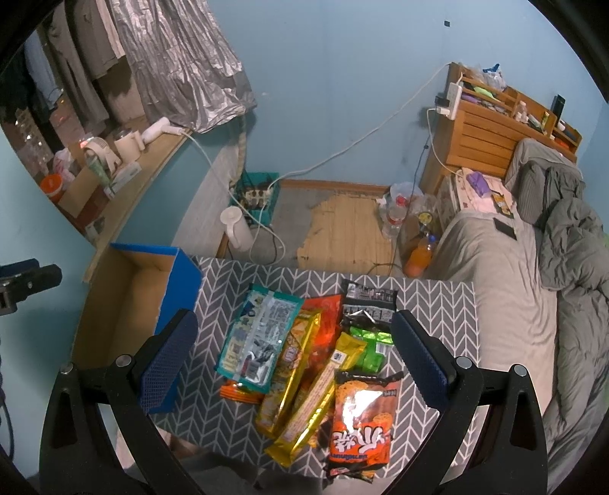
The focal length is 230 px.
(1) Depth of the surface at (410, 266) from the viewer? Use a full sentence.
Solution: The camera's distance to the surface at (410, 266) comes out to 1.086 m.
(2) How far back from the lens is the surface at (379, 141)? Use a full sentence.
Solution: The photo places the surface at (379, 141) at a depth of 1.164 m.
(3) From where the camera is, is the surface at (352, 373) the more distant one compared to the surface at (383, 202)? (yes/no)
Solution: No.
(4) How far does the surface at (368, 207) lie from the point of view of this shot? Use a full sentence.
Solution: Relative to the camera, the surface at (368, 207) sits at a depth of 1.427 m.
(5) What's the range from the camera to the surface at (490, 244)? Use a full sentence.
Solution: Measured from the camera, the surface at (490, 244) is 0.686 m away.
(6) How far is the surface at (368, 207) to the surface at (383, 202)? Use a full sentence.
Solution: The straight-line distance between the surface at (368, 207) and the surface at (383, 202) is 0.105 m.
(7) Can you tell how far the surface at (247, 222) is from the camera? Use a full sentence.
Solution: The surface at (247, 222) lies at roughly 1.351 m from the camera.
